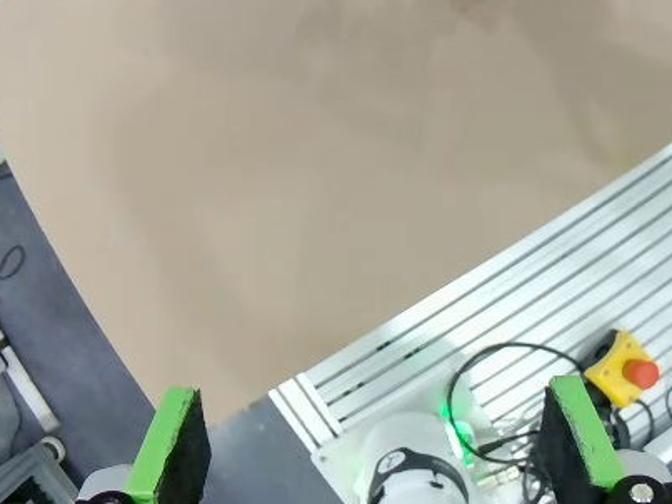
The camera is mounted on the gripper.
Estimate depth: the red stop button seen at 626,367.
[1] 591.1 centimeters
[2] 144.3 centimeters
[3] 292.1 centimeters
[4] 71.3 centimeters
[4]

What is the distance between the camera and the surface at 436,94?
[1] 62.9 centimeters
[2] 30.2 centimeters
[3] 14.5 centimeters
[1]

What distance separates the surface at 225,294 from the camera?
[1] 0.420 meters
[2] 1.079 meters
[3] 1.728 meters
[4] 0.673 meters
[4]

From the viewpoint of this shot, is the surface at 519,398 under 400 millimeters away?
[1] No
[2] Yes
[1]

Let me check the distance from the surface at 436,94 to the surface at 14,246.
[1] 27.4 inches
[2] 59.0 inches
[2]

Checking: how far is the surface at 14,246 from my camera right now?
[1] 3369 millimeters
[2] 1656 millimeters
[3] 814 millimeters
[2]

